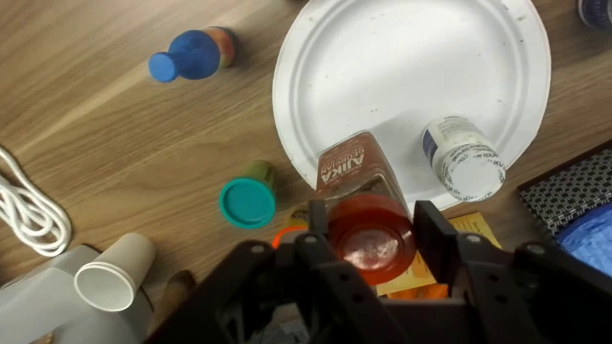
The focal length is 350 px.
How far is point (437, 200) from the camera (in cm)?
32.8
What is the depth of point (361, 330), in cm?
7.5
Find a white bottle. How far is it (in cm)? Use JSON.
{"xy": [466, 163], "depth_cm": 23.7}
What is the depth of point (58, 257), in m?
0.409
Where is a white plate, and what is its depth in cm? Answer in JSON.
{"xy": [389, 63], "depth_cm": 29.4}
